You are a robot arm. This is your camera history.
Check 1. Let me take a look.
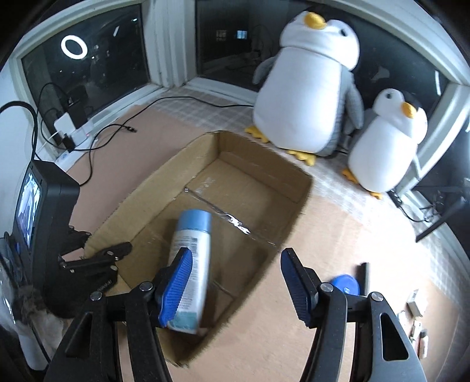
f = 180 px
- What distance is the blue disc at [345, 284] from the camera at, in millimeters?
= 193
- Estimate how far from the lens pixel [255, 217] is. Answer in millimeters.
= 247
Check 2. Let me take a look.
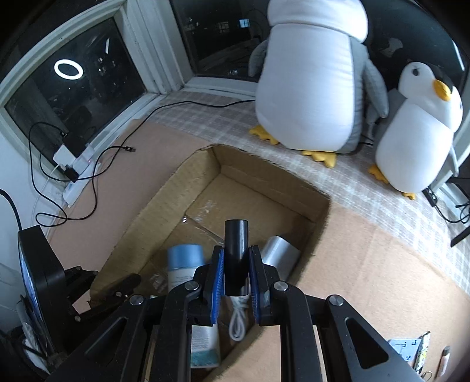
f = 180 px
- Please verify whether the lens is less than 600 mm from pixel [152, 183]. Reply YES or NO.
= YES
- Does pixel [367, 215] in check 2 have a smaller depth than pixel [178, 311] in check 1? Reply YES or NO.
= NO
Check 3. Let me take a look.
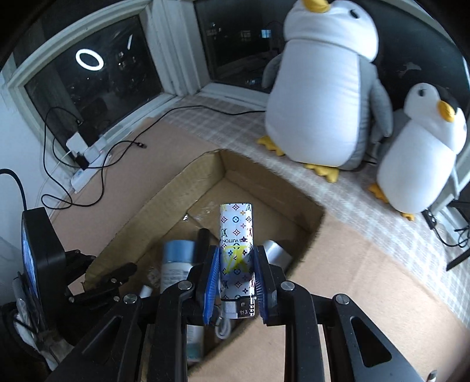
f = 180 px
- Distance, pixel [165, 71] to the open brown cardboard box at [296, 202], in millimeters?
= 527
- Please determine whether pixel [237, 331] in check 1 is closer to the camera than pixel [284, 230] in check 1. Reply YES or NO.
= YES
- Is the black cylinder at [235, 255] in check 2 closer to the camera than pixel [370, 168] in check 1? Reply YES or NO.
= YES
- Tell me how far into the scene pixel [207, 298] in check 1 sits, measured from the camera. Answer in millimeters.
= 190
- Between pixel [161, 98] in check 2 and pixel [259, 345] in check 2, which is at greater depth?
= pixel [161, 98] in check 2
